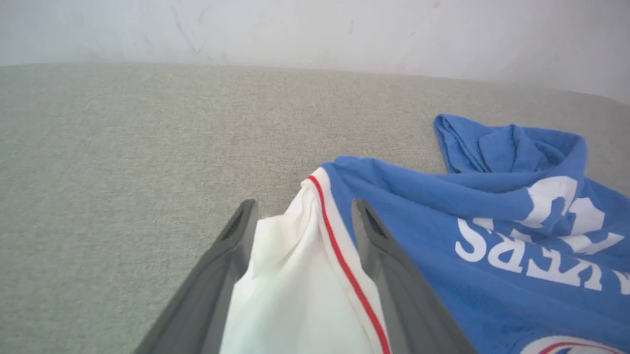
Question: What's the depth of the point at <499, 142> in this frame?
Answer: 0.216 metres

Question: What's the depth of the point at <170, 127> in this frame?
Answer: 0.211 metres

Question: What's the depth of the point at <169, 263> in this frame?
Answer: 0.148 metres

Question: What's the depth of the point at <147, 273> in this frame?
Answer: 0.144 metres

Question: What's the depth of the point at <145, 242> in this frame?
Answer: 0.153 metres

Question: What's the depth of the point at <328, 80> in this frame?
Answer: 0.290 metres

